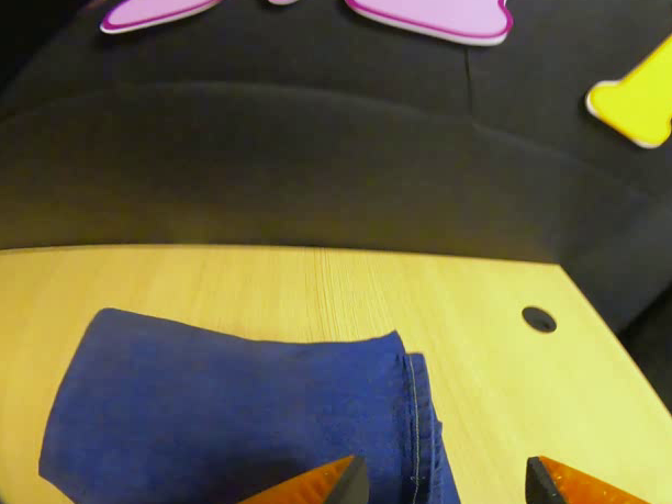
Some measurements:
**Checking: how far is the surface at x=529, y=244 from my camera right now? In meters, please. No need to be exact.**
about 0.45 m

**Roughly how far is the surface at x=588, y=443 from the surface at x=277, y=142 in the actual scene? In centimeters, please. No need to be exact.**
about 45 cm

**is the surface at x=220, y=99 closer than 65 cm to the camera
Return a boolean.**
true

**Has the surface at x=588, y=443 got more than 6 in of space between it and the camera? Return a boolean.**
true

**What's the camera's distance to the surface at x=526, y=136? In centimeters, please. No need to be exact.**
about 32 cm

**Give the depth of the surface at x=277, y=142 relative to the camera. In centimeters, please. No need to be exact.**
about 34 cm

